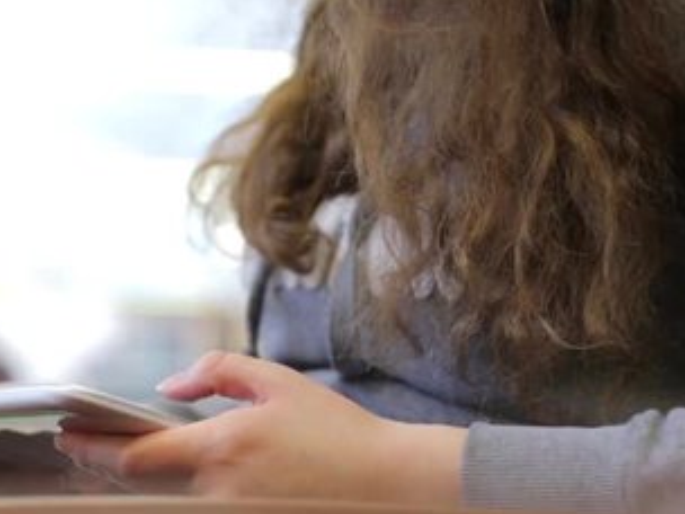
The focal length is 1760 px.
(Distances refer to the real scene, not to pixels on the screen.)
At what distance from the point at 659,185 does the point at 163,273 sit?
5085 millimetres

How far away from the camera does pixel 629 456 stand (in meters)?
0.69

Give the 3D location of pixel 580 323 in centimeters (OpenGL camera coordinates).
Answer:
(12, -3, -88)

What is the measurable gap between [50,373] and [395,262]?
15.5 ft

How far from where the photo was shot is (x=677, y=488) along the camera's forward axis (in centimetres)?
68

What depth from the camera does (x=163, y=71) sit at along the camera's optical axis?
572 centimetres

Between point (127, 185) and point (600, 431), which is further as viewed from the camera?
point (127, 185)

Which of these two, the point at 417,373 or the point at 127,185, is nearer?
the point at 417,373

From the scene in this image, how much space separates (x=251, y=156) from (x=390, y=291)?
303 millimetres

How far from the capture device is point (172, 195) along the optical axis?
247 inches

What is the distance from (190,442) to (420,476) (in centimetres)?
10

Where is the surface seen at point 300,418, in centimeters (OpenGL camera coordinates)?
(-2, -7, -73)

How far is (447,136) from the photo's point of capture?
94cm

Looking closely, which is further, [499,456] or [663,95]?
[663,95]

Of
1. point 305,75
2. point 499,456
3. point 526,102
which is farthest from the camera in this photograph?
point 305,75

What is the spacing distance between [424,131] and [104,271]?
16.4ft

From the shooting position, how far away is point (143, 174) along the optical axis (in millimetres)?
6262

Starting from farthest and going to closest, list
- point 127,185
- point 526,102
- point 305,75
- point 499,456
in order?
point 127,185, point 305,75, point 526,102, point 499,456

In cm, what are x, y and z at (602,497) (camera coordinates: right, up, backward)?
(10, -9, -68)

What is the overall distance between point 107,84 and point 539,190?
16.0 ft

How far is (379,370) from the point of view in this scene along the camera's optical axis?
1.01m

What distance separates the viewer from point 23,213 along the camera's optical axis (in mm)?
5787

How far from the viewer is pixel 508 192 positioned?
0.91m
